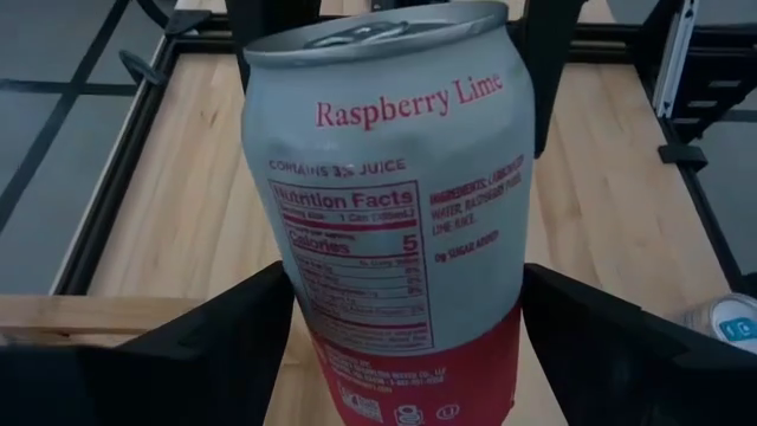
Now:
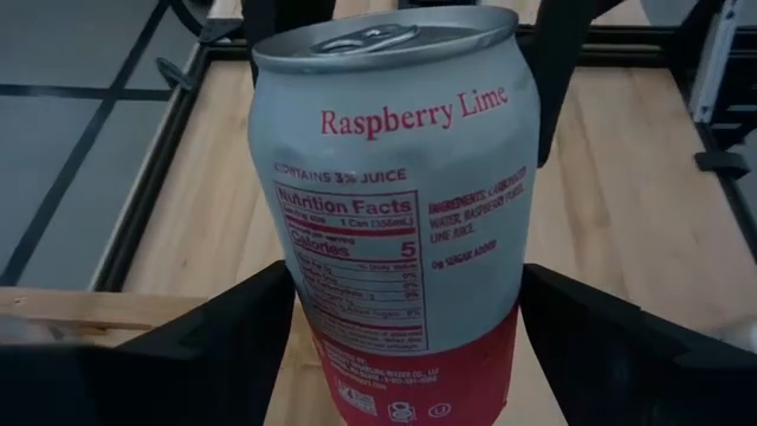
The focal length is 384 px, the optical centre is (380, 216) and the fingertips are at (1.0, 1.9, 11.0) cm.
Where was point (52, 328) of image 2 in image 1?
[8, 336]
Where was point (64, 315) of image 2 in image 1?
[21, 321]
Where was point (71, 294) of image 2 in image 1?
[29, 298]
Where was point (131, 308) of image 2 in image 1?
[98, 311]
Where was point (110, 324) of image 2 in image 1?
[75, 330]
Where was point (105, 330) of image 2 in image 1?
[69, 336]
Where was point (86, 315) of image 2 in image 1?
[47, 320]
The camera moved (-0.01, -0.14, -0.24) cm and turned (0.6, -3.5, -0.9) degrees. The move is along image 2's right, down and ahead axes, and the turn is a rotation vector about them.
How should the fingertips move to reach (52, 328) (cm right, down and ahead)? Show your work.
Same point in image 1: (8, 336)
Lens distortion: small
With the camera's turn undone = (8, 336) rotated by (-0.6, 3.5, 0.9) degrees = (48, 328)
Parallax in x = 48 - 52 = -4 px, too small to triangulate
Depth ≈ 24.1 cm
Right of the camera ≈ -20.9 cm
Down from the camera ≈ 7.1 cm
Offset = (right, down, depth) - fingertips = (-20.9, 7.1, 24.1) - (1.0, 1.9, 11.0) = (-21.9, 5.2, 13.1) cm
Would the fingertips close on that exact spot? no
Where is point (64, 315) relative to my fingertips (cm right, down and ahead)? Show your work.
Same point in image 1: (21, 321)
Lens distortion: small
With the camera's turn undone = (21, 321) rotated by (-0.6, 3.5, 0.9) degrees = (60, 314)
Parallax in x = 60 - 64 = -4 px, too small to triangulate
Depth ≈ 24.6 cm
Right of the camera ≈ -20.6 cm
Down from the camera ≈ 6.4 cm
Offset = (right, down, depth) - fingertips = (-20.6, 6.4, 24.6) - (1.0, 1.9, 11.0) = (-21.6, 4.5, 13.6) cm
Would the fingertips close on that exact spot? no
